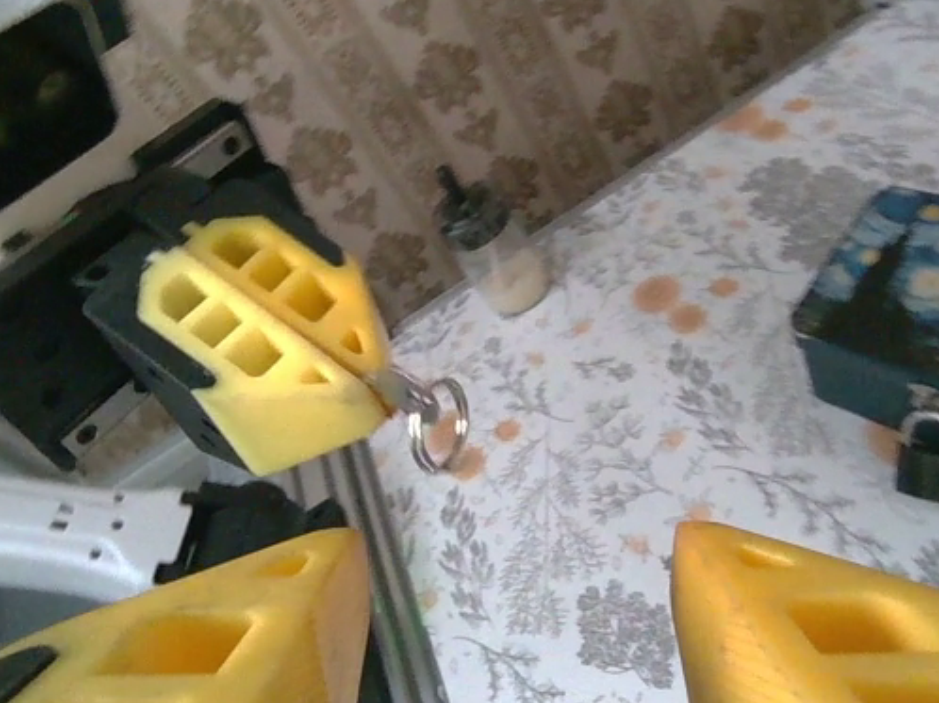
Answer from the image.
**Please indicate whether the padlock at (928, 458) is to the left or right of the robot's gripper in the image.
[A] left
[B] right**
[B] right

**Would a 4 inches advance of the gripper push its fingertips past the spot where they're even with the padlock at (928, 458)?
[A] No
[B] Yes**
[A] No

